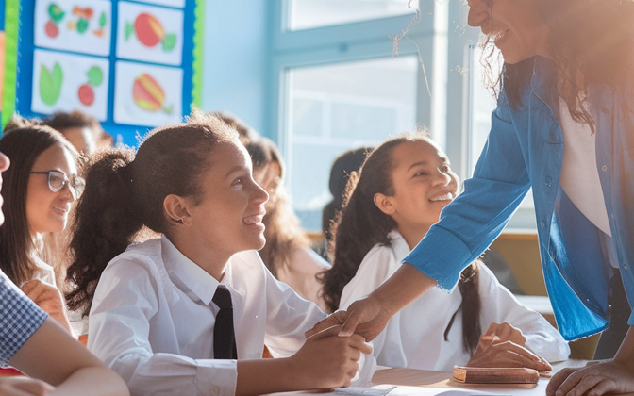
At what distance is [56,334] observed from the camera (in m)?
1.27

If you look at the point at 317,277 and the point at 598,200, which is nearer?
the point at 598,200

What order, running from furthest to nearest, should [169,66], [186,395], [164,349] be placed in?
1. [169,66]
2. [164,349]
3. [186,395]

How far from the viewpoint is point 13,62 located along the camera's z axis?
3938 millimetres

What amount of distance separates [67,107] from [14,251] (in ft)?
6.16

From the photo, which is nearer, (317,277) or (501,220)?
(501,220)

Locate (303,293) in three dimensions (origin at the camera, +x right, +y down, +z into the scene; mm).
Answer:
(-44, 292, 3017)

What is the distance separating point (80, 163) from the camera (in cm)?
258

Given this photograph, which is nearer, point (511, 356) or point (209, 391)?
point (209, 391)

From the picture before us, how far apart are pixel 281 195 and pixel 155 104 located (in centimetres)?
138

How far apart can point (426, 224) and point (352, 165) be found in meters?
0.76

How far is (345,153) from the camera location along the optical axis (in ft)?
11.2

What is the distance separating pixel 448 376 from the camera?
1795 mm

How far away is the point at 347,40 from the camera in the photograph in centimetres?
470

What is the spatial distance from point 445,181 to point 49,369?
153 centimetres

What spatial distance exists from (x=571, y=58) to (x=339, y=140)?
3.23 metres

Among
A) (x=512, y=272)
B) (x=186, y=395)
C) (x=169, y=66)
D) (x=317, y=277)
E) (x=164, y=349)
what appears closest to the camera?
(x=186, y=395)

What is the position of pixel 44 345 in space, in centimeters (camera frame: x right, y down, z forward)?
(-36, 19, 127)

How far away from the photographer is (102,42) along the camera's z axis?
4.24 meters

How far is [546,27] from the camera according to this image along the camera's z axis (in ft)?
5.29

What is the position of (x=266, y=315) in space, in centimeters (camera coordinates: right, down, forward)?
(-10, 23, 191)

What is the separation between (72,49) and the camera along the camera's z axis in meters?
4.14

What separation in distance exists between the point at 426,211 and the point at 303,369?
3.74 ft
